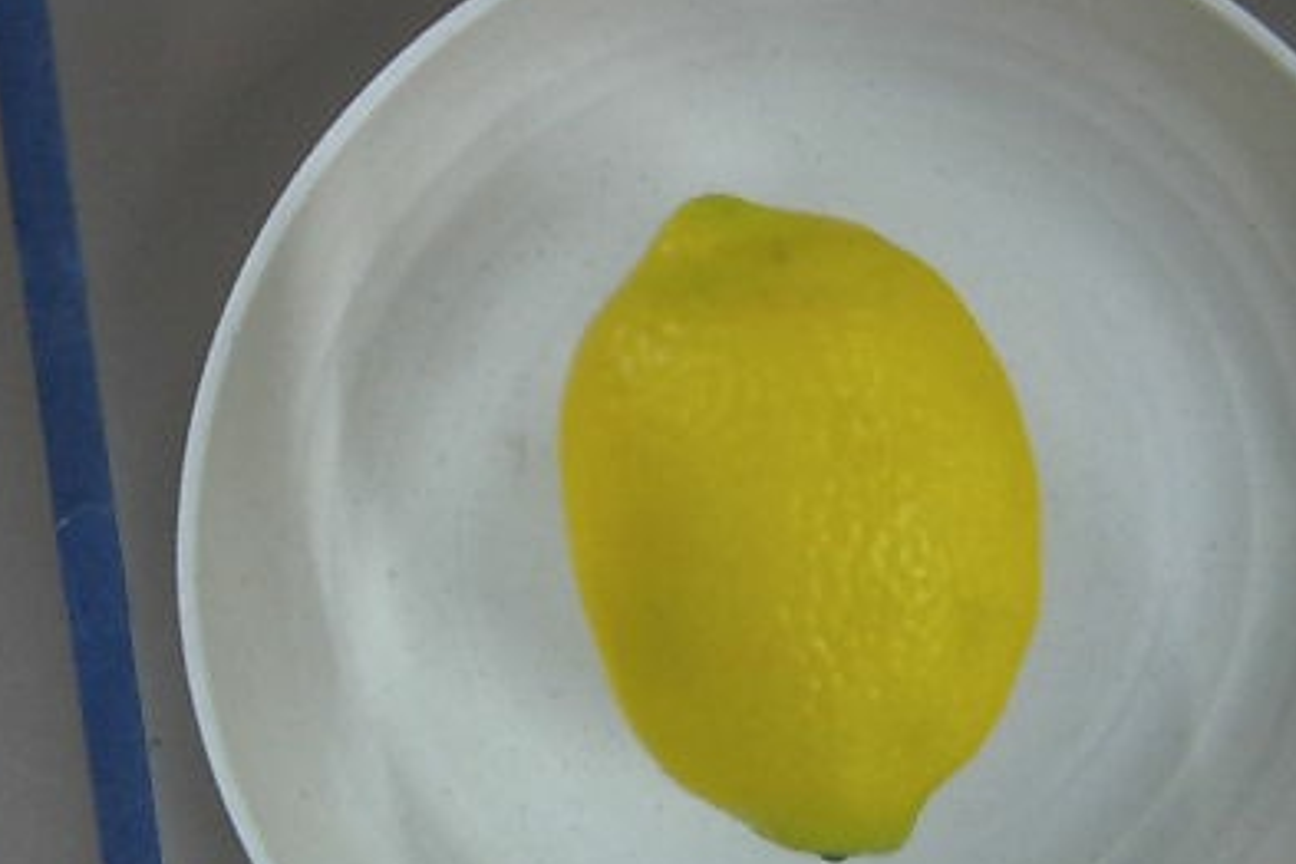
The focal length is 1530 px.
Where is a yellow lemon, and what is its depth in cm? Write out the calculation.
Location: (799, 483)
Edges: (799, 216), (799, 849)
Apparent span = 849 - 216 = 633 px
Real span: about 8.5 cm
Distance from the camera = focal length * real span / apparent span = 1530 * 8.5 / 633 = 20.5 cm
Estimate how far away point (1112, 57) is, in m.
0.238
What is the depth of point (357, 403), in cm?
24.3
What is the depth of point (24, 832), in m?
0.253
